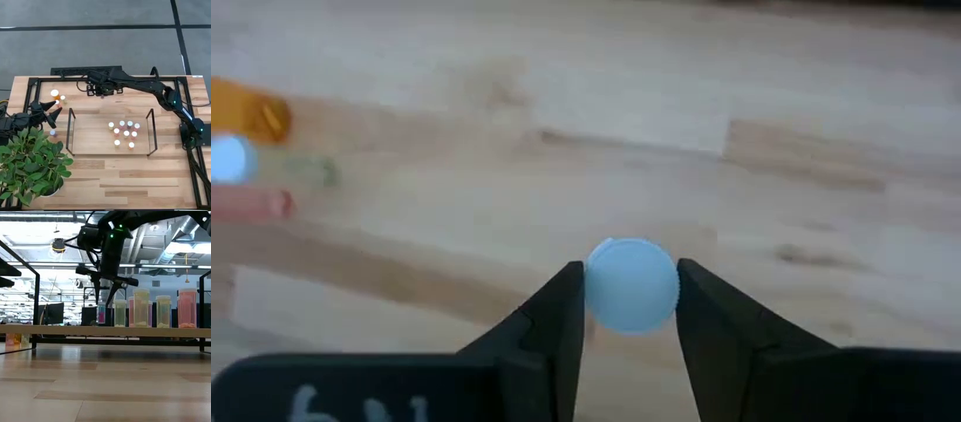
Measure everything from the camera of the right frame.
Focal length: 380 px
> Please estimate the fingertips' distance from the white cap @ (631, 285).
Roughly 1.1 centimeters
